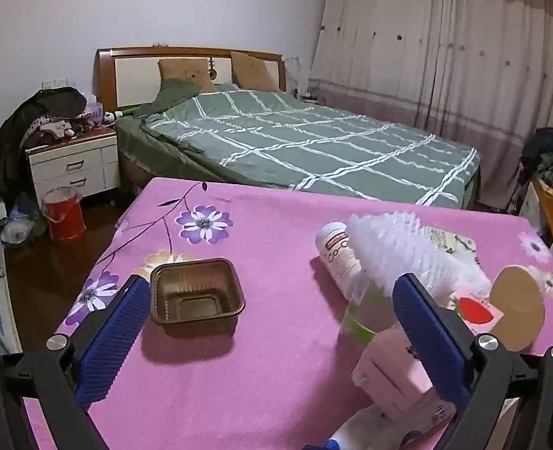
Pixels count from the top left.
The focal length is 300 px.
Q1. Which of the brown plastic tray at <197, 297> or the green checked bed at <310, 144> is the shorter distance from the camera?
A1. the brown plastic tray

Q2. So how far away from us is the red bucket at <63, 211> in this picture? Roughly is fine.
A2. 1310 millimetres

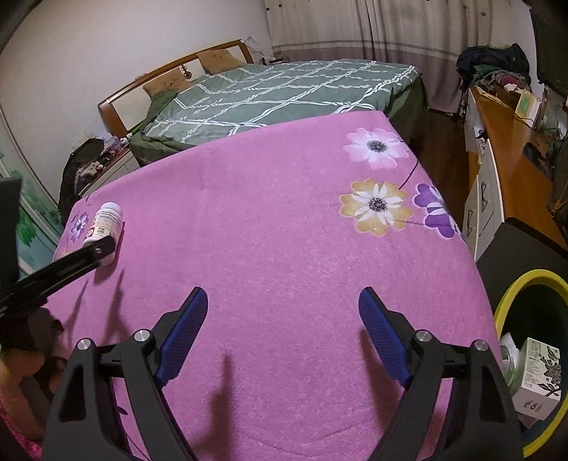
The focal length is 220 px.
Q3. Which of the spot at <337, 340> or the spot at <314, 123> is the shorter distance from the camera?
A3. the spot at <337, 340>

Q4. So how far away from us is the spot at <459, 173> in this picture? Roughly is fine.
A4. 1244 millimetres

